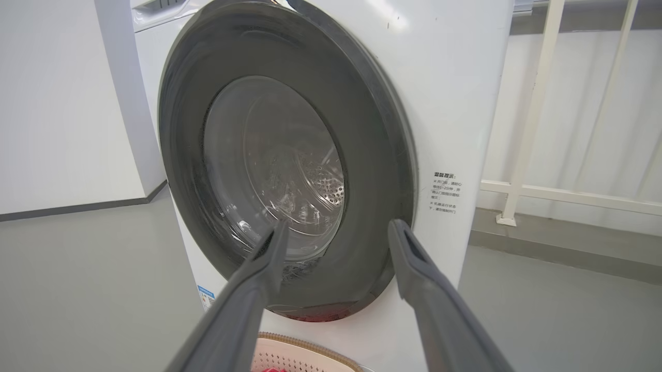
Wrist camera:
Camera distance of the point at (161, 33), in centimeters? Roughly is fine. Estimated at 42 centimeters.
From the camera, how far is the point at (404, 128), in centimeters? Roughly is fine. Estimated at 26 centimeters.
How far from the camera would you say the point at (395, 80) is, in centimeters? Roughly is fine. About 27 centimeters.
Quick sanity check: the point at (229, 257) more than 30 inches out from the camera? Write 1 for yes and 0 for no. 0
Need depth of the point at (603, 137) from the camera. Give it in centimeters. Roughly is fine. 82 centimeters from the camera.
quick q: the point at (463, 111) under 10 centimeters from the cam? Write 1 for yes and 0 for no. 0
